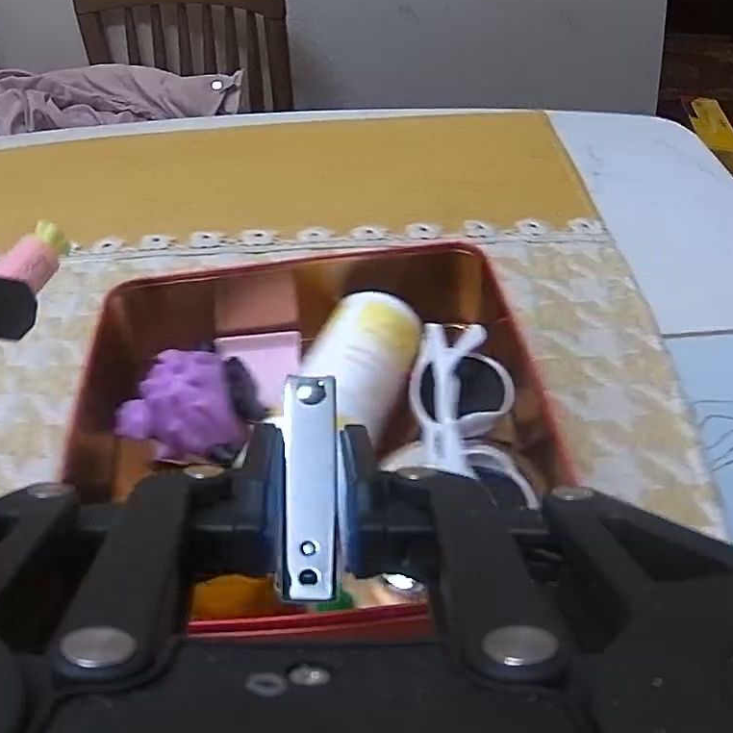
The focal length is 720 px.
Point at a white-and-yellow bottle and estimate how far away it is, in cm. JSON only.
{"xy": [362, 349], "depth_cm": 30.1}
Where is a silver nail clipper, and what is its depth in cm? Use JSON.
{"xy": [309, 484], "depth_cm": 10.8}
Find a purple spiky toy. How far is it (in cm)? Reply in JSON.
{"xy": [184, 407], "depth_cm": 28.8}
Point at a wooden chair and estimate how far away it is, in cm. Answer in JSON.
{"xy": [184, 32], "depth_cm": 118.6}
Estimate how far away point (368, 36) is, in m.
1.230
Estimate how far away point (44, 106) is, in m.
1.049
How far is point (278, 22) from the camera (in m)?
1.006
